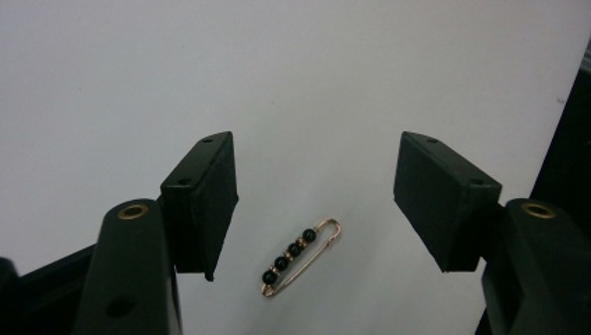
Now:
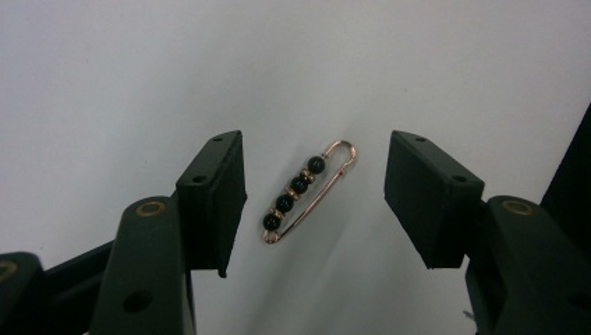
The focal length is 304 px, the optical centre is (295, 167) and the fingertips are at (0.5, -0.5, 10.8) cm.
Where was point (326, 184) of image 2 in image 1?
[316, 252]
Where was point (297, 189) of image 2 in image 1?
[292, 252]
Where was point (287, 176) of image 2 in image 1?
[285, 242]
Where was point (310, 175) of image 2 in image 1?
[304, 243]
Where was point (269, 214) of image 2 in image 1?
[268, 270]
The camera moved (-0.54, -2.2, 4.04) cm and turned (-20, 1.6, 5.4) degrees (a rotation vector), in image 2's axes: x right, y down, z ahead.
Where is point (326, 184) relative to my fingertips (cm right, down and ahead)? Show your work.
Same point in image 1: (316, 252)
Lens distortion: small
Corrected for the turn = (316, 252) rotated by (20, -1.6, -5.4) degrees = (310, 142)
Shift in y = 142 − 184 = -42 px
Pixels from centre = 142 − 167 = -25 px
Depth = (focal length × move down − pixels from centre × move ahead) / shift = (304 × (-2.2) − (-25) × 4.04) / (-42) = (-668.8 − (-101)) / (-42) = -567.8 / (-42) = 13.5 cm
Right of the camera = (x − centre x) × depth / focal length = (326 − 295) × 13.5 / 304 = 1.4 cm
Down from the camera = (y − centre y) × depth / focal length = (184 − 167) × 13.5 / 304 = 0.8 cm
Offset = (right, down, depth) − fingertips = (1.4, 0.8, 13.5) − (0.5, -0.5, 10.8) = (0.9, 1.3, 2.7) cm
Between the fingers? no
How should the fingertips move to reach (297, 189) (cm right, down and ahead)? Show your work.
Same point in image 1: (292, 252)
Lens distortion: small
Corrected for the turn = (292, 252) rotated by (20, -1.6, -5.4) degrees = (286, 144)
Shift in y = 144 − 189 = -45 px
Pixels from centre = 144 − 167 = -23 px
Depth = (focal length × move down − pixels from centre × move ahead) / shift = (304 × (-2.2) − (-23) × 4.04) / (-45) = (-668.8 − (-92.92)) / (-45) = -575.88 / (-45) = 12.8 cm
Right of the camera = (x − centre x) × depth / focal length = (297 − 295) × 12.8 / 304 = 0.1 cm
Down from the camera = (y − centre y) × depth / focal length = (189 − 167) × 12.8 / 304 = 0.9 cm
Offset = (right, down, depth) − fingertips = (0.1, 0.9, 12.8) − (0.5, -0.5, 10.8) = (-0.4, 1.4, 2.0) cm
Between the fingers? no
